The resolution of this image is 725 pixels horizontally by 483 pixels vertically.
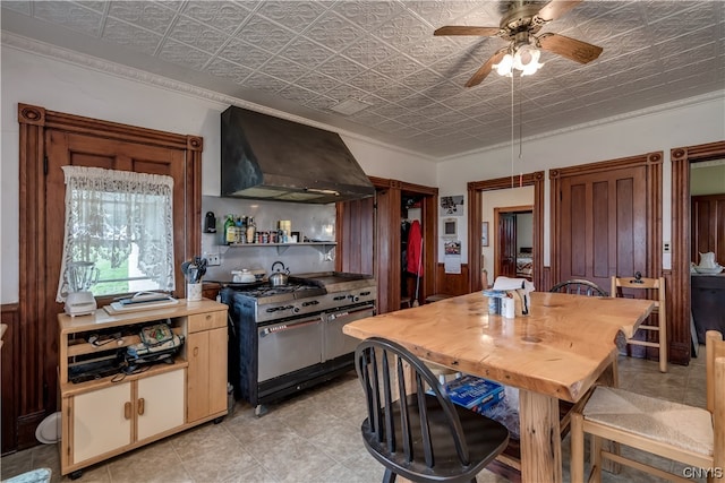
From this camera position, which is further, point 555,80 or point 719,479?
point 555,80

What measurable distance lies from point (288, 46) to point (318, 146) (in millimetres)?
1182

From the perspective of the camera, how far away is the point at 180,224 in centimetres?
295

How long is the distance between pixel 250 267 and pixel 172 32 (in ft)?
6.56

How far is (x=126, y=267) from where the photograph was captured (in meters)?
2.70

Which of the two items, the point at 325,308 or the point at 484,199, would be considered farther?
the point at 484,199

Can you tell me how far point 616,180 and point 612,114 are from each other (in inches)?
28.6

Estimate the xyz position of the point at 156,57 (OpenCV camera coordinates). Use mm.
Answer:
(-1492, -1340, 2484)

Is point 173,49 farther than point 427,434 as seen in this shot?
Yes

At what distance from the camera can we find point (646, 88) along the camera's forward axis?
123 inches

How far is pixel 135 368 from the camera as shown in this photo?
7.27ft

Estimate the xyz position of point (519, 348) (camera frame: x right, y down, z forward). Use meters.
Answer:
(0.60, 0.41, 1.31)

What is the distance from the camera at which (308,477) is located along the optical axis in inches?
76.2

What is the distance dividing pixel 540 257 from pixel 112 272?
4624 millimetres

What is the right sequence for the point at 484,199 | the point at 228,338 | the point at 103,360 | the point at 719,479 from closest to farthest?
the point at 719,479 < the point at 103,360 < the point at 228,338 < the point at 484,199

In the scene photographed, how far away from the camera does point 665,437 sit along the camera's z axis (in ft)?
4.15

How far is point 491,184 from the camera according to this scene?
16.4 feet

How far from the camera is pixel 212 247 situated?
3.13 metres

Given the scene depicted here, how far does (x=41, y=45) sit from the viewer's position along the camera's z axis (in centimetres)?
229

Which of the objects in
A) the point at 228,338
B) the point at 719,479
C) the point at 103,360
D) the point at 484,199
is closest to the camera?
the point at 719,479

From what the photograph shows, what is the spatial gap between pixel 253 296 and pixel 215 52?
1.80 meters

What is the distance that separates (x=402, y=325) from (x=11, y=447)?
2683 mm

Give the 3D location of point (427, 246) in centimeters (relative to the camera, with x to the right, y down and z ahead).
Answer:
(108, 7, 566)
